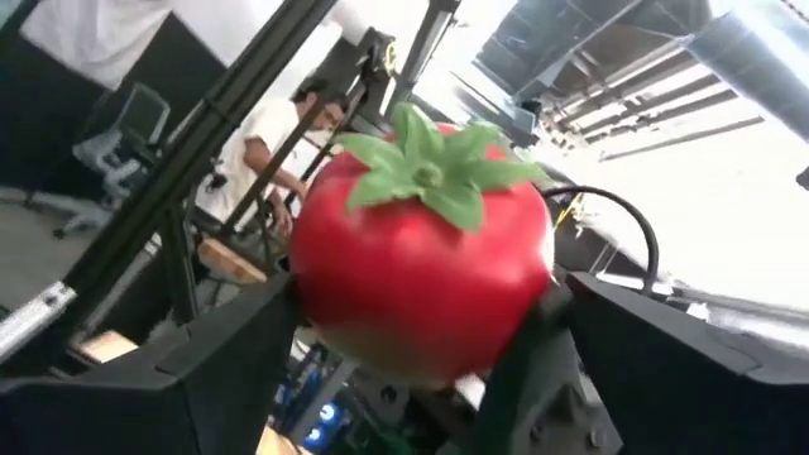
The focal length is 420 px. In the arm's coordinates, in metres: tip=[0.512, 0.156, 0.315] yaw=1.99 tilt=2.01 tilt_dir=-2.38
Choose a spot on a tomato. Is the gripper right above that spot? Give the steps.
Tomato: pixel (424, 258)
Spot straight below the gripper: (390, 374)
Error right in the picture ≈ -0.009 m, ignoring height (the point only appears right of the landing spot because of the viewpoint)
Error up in the picture ≈ -0.025 m, ignoring height (the point only appears above the landing spot because of the viewpoint)
Picture right, in the arm's axes = (cos(yaw), sin(yaw)) = (cos(1.99), sin(1.99)) = (-0.407, 0.913)
Picture up, in the arm's axes = (-sin(yaw), cos(yaw)) = (-0.913, -0.407)
Move = error right × picture right + error up × picture up = -0.009 × (-0.407, 0.913) + (-0.025) × (-0.913, -0.407) = (0.026, 0.002) m
New position = tip + move = (0.512, 0.156) + (0.026, 0.002) = (0.538, 0.158) m
Distance to move = √(0.026² + 0.002²) = 0.026 m
Lined up (within 0.02 m)? 0.026 ≥ 0.02, so no
